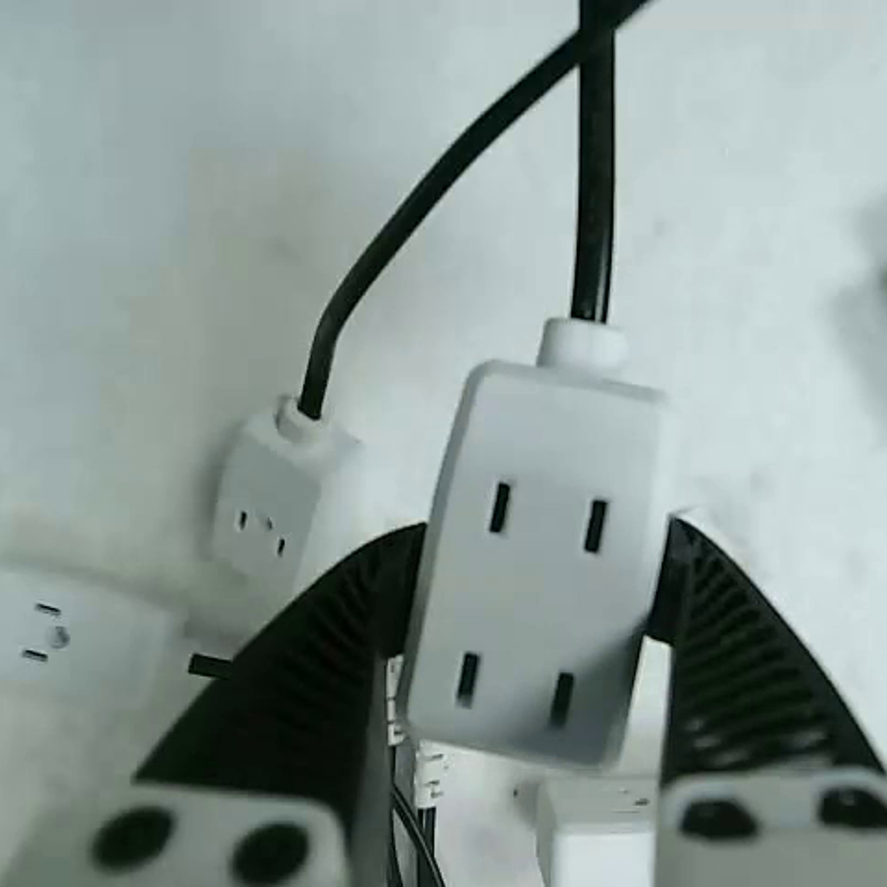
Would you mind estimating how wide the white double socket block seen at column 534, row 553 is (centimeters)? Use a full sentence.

The white double socket block seen at column 534, row 553 measures 3.3 cm across.

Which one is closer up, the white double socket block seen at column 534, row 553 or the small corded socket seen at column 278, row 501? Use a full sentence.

For the white double socket block seen at column 534, row 553 versus the small corded socket seen at column 278, row 501, closer to the camera is the white double socket block.

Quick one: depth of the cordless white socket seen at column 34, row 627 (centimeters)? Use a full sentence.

The range from the camera to the cordless white socket seen at column 34, row 627 is 21.3 cm.

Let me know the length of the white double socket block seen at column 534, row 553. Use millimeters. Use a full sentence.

The longest side of the white double socket block seen at column 534, row 553 is approximately 62 mm.

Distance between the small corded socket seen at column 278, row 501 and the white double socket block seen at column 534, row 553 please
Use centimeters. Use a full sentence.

The 3D distance between the small corded socket seen at column 278, row 501 and the white double socket block seen at column 534, row 553 comes to 12.1 cm.

